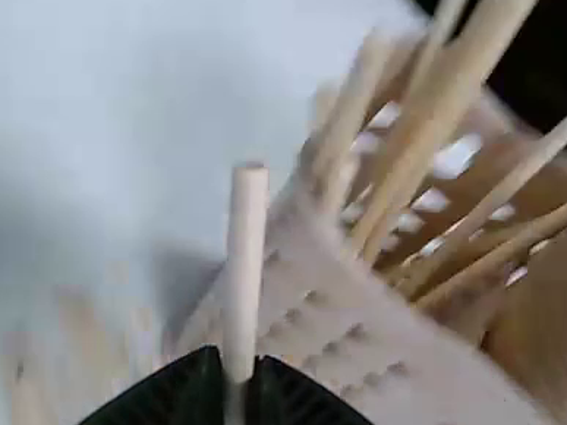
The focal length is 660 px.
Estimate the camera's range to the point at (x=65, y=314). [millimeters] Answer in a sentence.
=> The estimated depth of the point at (x=65, y=314) from the camera is 280 mm.
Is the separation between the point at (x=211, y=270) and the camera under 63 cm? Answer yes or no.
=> Yes
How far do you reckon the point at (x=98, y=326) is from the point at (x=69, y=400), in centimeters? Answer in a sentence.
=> A string stretched from the point at (x=98, y=326) to the point at (x=69, y=400) would measure 3.4 cm.
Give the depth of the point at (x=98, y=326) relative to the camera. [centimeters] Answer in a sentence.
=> The point at (x=98, y=326) appears at a camera distance of 28.4 cm.
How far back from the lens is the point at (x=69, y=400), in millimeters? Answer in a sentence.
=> The distance between the lens and the point at (x=69, y=400) is 268 mm.
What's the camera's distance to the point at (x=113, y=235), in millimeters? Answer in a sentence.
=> The point at (x=113, y=235) appears at a camera distance of 300 mm.
